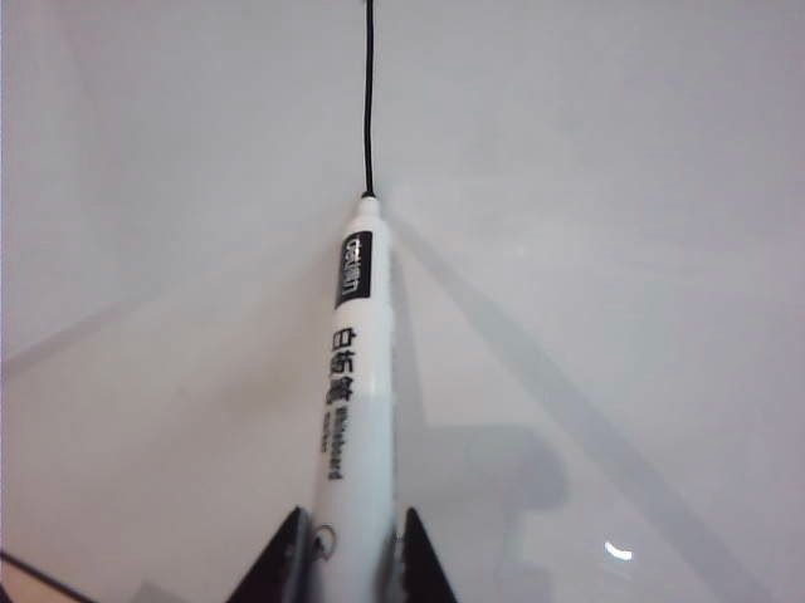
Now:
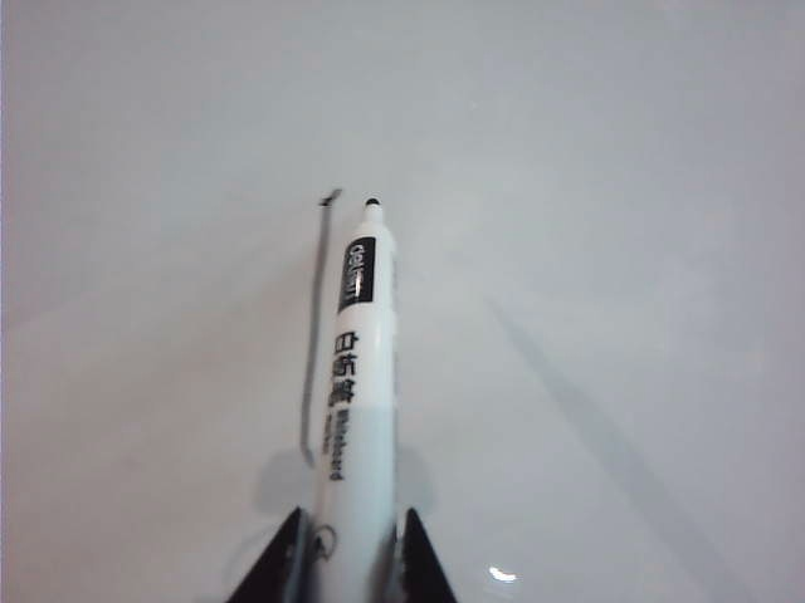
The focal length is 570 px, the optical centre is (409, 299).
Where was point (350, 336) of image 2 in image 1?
moved
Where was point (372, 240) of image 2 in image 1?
moved
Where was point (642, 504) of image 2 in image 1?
out of view
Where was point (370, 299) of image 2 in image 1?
moved
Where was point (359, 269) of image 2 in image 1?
moved
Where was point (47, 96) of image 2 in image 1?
out of view
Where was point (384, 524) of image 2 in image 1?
on the gripper
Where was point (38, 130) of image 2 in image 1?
out of view
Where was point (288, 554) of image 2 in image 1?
on the gripper
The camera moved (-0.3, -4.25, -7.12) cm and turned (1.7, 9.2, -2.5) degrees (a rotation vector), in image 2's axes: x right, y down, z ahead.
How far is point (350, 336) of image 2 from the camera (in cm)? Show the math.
In image 1: it moved, so can't triangulate
Estimated depth ~ 13.1 cm
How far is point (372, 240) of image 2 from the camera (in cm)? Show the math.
In image 1: it moved, so can't triangulate
Estimated depth ~ 15.7 cm
